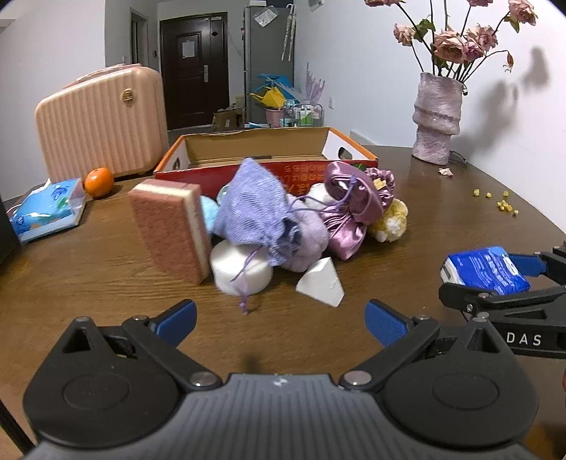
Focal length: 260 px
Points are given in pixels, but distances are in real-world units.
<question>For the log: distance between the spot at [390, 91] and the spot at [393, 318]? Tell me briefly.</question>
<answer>I'd say 129.4 cm.</answer>
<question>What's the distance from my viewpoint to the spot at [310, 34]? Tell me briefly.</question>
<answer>190.5 cm from the camera.</answer>
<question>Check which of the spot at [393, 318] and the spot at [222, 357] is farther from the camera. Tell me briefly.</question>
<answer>The spot at [222, 357] is more distant.</answer>
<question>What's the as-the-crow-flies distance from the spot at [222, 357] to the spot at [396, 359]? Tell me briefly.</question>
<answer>About 16.3 cm, straight-line.</answer>
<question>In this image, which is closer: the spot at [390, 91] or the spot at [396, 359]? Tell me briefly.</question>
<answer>The spot at [396, 359] is nearer.</answer>
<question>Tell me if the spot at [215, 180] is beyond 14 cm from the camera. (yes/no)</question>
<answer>yes</answer>
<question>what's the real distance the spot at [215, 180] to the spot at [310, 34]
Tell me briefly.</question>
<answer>~239.3 cm</answer>
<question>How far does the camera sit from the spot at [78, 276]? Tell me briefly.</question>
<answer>I'd say 25.8 cm.</answer>
